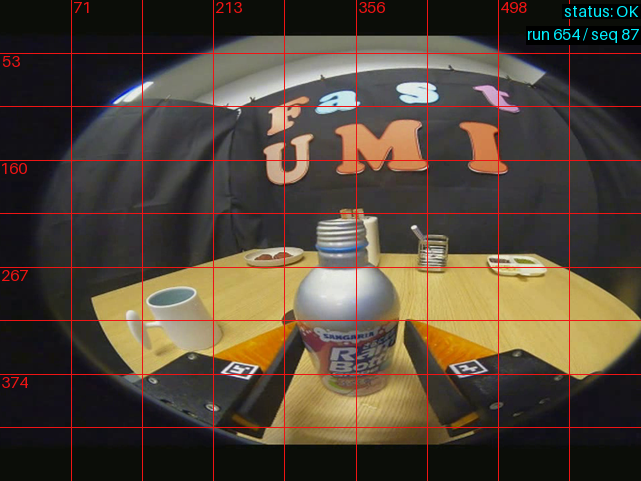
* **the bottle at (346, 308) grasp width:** 65 millimeters.
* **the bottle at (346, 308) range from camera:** 117 millimeters.
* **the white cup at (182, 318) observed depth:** 210 millimeters.
